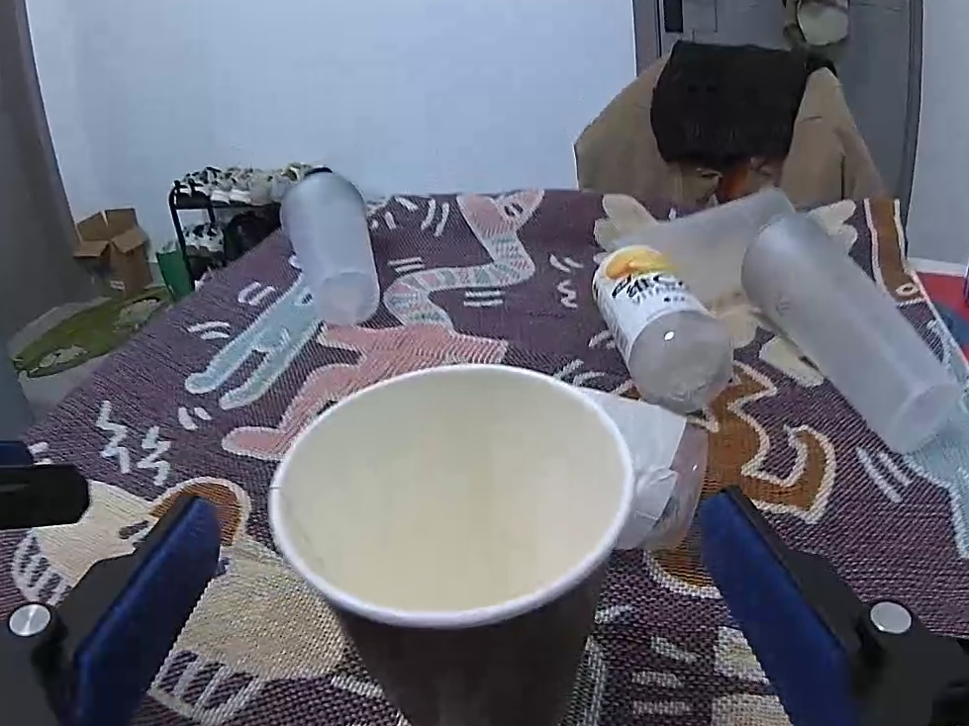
> In the camera image, is it false that the plastic bottle at (674, 347) isn't on the dark paper cup's left?
no
> Split the photo with one vertical cut so the plastic bottle at (674, 347) and the dark paper cup land in different parts: is the plastic bottle at (674, 347) in the left or right part?
right
> Using screen coordinates where y increases downward, is the dy needed to move a cursor from the dark paper cup to the plastic bottle at (674, 347) negative or positive?
negative
> If the plastic bottle at (674, 347) were picked up and set down right beside the dark paper cup, would it have moved mostly toward the camera or away from the camera?
toward the camera
